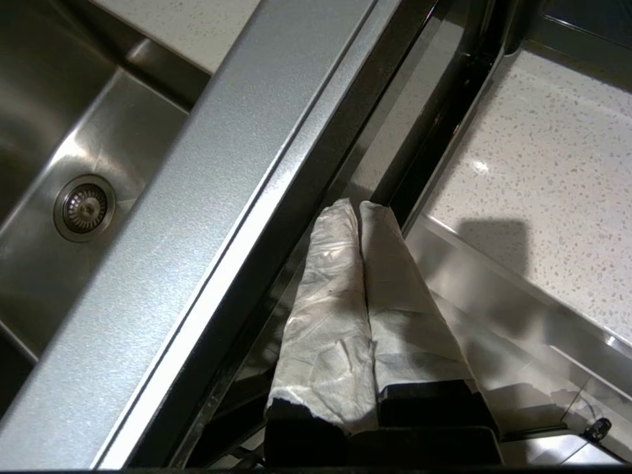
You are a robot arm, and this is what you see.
In this image, is point x=615, y=291 over 60 centimeters away from the camera? no
Looking at this photo, what's the depth of the steel sink seen at x=24, y=198? Roughly is fine. 63 centimeters
Length of the straight line joining point x=564, y=293 and the steel sink seen at x=24, y=198? Roughly is fine. 70 centimeters
Point x=137, y=158 further away than point x=564, y=293? yes
How far away from the viewer does point x=575, y=295 sit? Roughly is fine. 32 centimeters
What distance is there between point x=211, y=21 and point x=575, y=295? Roughly is fine. 43 centimeters
